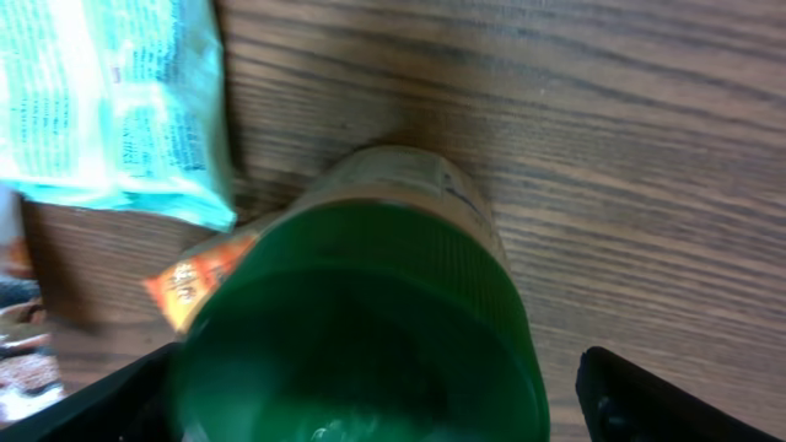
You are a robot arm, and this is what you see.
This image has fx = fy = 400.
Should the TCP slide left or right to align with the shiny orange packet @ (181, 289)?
With respect to the fingers, the shiny orange packet @ (181, 289) is located on the left.
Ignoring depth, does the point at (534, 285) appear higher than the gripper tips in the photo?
Yes.
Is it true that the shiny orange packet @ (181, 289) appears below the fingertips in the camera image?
No.
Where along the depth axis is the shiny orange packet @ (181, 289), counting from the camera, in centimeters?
The z-distance from the camera to the shiny orange packet @ (181, 289) is 13.7 cm.
